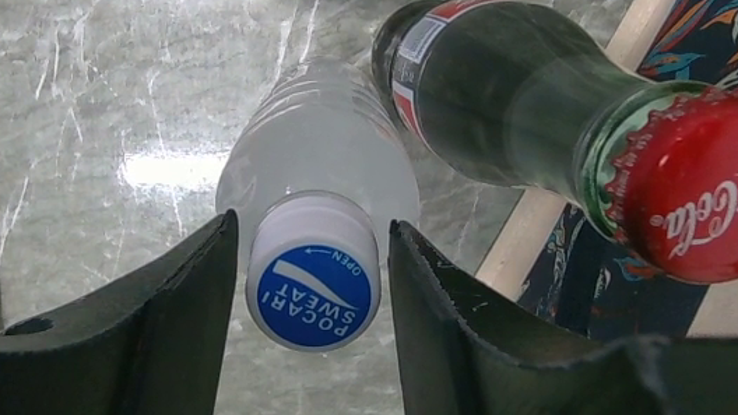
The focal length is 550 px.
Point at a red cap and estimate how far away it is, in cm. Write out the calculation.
Pixel: (695, 189)
Edges: (695, 97), (695, 281)
Size in the image = 281 - 97 = 184 px
Real size ≈ 2.6 cm
Distance = focal length · real size / size in the image = 550 · 2.6 / 184 = 7.8 cm
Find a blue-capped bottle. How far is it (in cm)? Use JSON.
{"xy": [316, 180], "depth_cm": 14.8}
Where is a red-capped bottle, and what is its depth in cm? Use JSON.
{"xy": [670, 166], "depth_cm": 7.2}
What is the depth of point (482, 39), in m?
0.142
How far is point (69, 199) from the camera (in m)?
0.330
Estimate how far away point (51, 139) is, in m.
0.319
